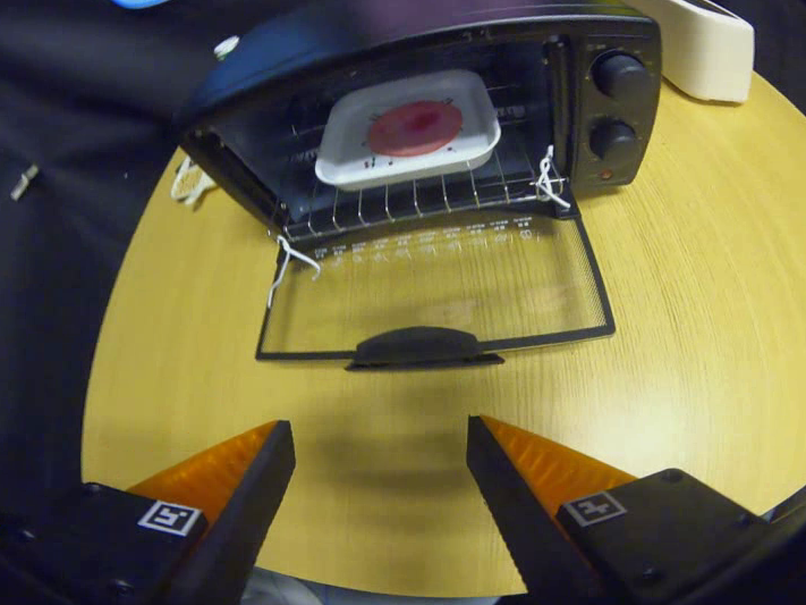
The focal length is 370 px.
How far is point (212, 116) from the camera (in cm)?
22.1
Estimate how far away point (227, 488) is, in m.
0.088
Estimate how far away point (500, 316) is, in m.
0.270
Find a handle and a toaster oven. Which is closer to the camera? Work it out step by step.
Handle: pixel (424, 347), depth ≈ 26.6 cm
Toaster oven: pixel (427, 102), depth ≈ 31.3 cm
Comparison: 26.6 < 31.3
Closer to the camera: handle
